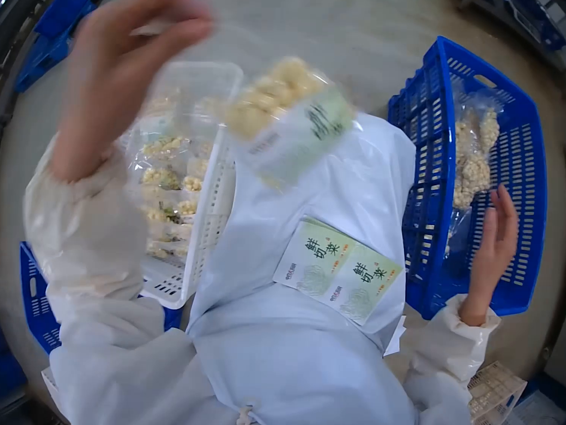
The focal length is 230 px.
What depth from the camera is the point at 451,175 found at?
1.177ft

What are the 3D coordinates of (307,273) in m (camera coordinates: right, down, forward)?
(0.039, 0.098, 0.368)

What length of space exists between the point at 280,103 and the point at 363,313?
1.101 feet

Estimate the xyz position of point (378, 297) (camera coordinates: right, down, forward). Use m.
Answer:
(0.153, 0.136, 0.332)

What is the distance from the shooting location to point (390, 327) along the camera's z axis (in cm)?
36.2

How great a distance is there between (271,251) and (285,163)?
144 millimetres

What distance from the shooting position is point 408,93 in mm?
572

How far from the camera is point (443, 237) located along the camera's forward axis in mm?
364

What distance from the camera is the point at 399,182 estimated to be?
307 millimetres

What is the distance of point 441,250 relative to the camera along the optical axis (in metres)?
0.365

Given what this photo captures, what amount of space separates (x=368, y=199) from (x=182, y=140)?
0.544 m

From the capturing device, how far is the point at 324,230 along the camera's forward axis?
33.9 cm

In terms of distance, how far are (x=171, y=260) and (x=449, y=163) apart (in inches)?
32.96

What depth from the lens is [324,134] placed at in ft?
0.743

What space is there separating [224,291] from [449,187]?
0.448 meters

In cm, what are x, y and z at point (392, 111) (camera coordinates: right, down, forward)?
(39.6, -36.5, 71.9)

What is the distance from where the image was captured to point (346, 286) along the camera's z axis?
35.0cm

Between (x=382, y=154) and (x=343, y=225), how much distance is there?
11.6cm
